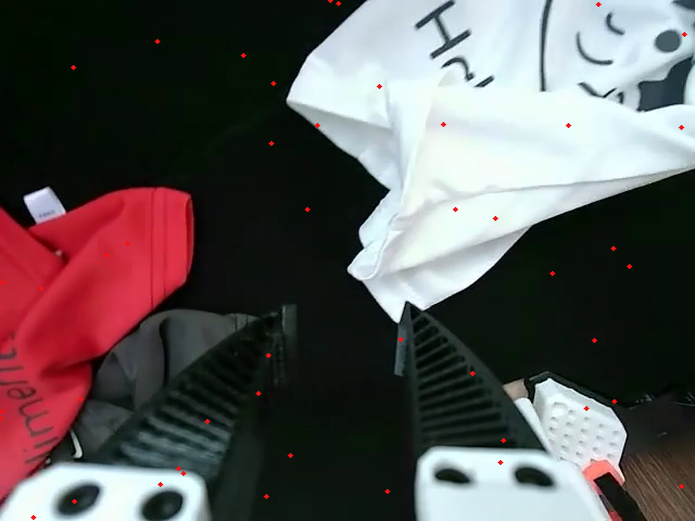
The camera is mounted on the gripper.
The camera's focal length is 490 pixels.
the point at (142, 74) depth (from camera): 25.8 centimeters
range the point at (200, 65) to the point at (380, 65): 9.3 centimeters
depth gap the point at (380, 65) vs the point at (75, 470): 15.9 centimeters
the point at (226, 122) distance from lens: 25.7 centimeters
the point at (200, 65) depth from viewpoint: 25.2 centimeters
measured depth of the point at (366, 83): 23.5 centimeters
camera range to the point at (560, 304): 24.5 centimeters
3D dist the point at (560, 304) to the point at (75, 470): 22.7 centimeters
